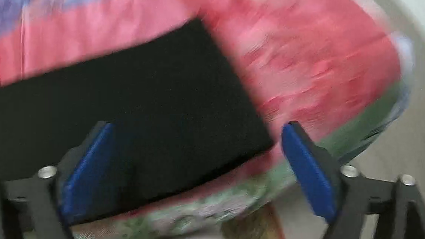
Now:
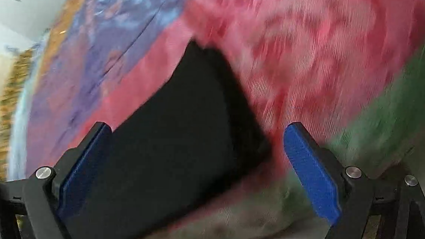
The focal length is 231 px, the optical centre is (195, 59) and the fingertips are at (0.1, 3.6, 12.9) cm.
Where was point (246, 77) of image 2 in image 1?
[241, 72]
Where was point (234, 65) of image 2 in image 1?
[231, 57]
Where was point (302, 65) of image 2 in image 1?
[299, 83]
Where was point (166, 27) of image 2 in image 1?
out of view
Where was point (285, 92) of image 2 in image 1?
[282, 98]
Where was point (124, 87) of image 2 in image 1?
[57, 23]
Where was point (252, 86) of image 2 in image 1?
[249, 83]
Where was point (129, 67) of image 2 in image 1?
[72, 4]
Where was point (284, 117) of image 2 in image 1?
[281, 117]
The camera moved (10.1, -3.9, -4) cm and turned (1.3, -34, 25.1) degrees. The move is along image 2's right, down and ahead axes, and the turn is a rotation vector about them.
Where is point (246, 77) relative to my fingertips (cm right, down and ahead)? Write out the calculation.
Same point in image 1: (241, 72)
Lens distortion: small
With the camera's turn undone = (241, 72) rotated by (-1.3, 34, -25.1) degrees = (426, 16)
Parallax in x = 426 - 246 = 180 px
Pixels from centre = 426 - 195 = 231 px
Depth = (focal length * move right - pixels from centre * move ahead) / parallax = (231 * 10.1 - 231 * (-4)) / 180 = (2333.1 - (-924)) / 180 = 3257.1 / 180 = 18.1 cm
Right of the camera = (x - centre x) * depth / focal length = (246 - 195) * 18.1 / 231 = 4.0 cm
Down from the camera = (y - centre y) * depth / focal length = (77 - 59) * 18.1 / 231 = 1.4 cm
From the fingertips = (right, down, depth) - fingertips = (4.0, 1.4, 18.1) - (0.1, 3.6, 12.9) = (3.9, -2.2, 5.2) cm
Is that point where the fingertips would close? no
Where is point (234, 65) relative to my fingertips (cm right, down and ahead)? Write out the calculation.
Same point in image 1: (231, 57)
Lens distortion: small
With the camera's turn undone = (231, 57) rotated by (-1.3, 34, -25.1) degrees = (398, 5)
Parallax in x = 398 - 234 = 164 px
Pixels from centre = 398 - 195 = 203 px
Depth = (focal length * move right - pixels from centre * move ahead) / parallax = (231 * 10.1 - 203 * (-4)) / 164 = (2333.1 - (-812)) / 164 = 3145.1 / 164 = 19.2 cm
Right of the camera = (x - centre x) * depth / focal length = (234 - 195) * 19.2 / 231 = 3.2 cm
Down from the camera = (y - centre y) * depth / focal length = (65 - 59) * 19.2 / 231 = 0.5 cm
From the fingertips = (right, down, depth) - fingertips = (3.2, 0.5, 19.2) - (0.1, 3.6, 12.9) = (3.1, -3.1, 6.3) cm
Is that point where the fingertips would close? no
